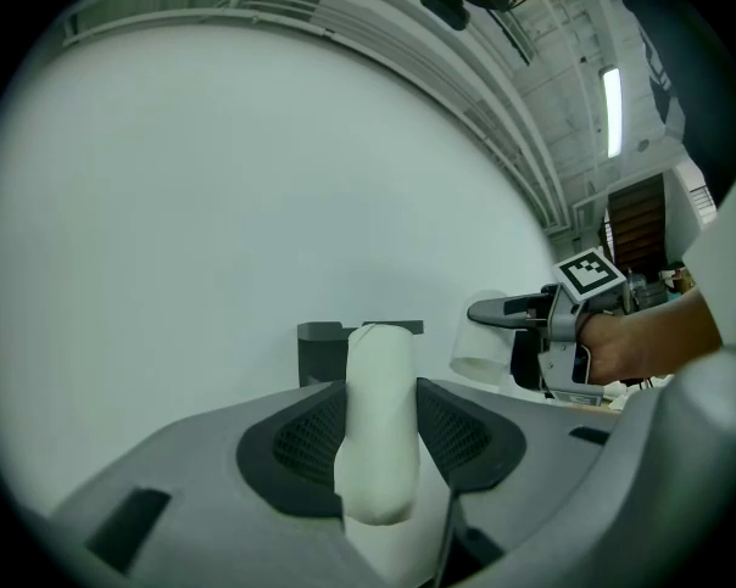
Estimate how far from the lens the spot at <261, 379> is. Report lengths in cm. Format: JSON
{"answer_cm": 23.0}
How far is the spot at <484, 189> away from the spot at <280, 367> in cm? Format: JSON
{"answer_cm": 116.4}
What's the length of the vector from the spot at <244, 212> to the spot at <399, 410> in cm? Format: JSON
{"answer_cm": 33.3}
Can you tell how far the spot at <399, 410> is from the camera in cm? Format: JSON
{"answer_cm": 9.1}
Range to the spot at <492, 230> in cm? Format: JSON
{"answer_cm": 72.2}
